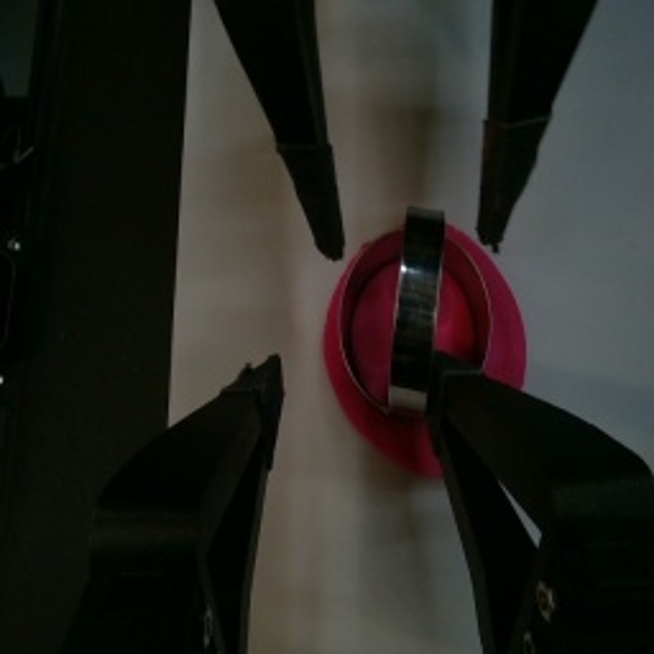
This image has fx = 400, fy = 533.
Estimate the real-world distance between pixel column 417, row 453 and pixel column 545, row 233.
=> About 9.4 centimeters.
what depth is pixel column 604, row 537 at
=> About 7.0 centimeters.
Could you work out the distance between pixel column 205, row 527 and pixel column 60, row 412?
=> About 17.5 centimeters.
